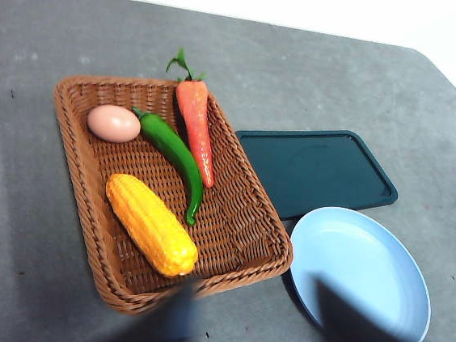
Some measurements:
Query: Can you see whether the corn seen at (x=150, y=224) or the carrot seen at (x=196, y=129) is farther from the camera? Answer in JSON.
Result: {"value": "carrot"}
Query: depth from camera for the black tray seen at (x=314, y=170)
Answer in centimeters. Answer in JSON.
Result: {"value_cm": 59.0}
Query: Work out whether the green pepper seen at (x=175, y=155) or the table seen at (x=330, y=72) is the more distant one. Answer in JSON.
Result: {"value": "table"}
